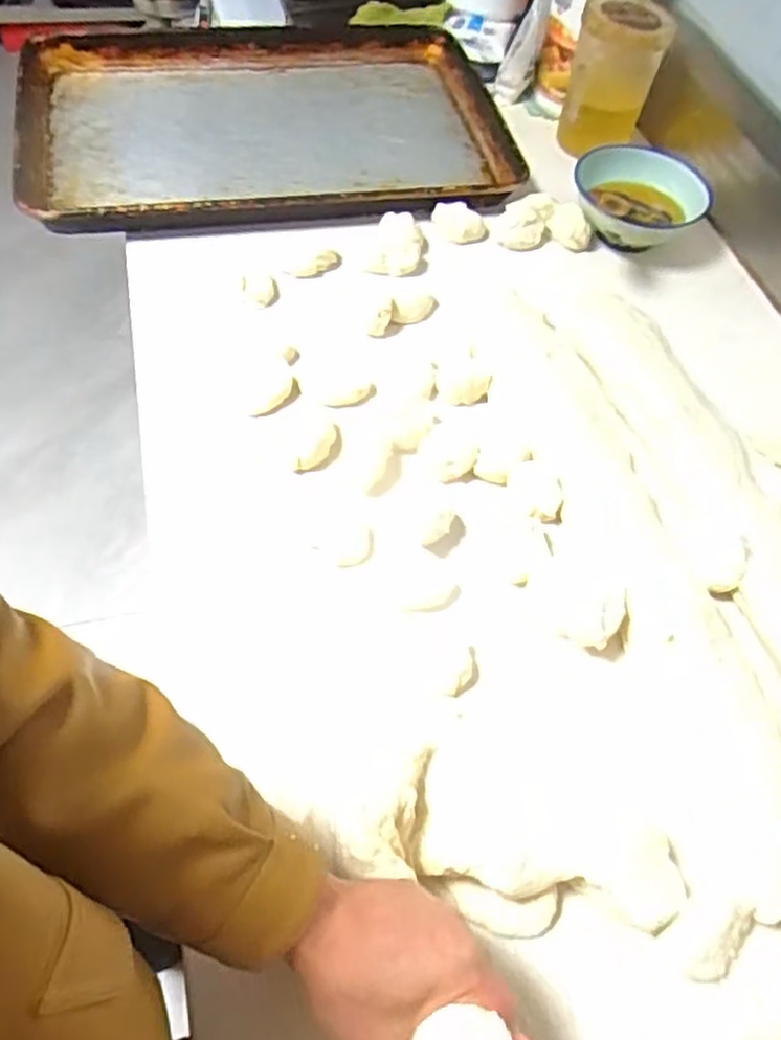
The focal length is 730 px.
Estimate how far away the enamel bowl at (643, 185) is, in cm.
87.5
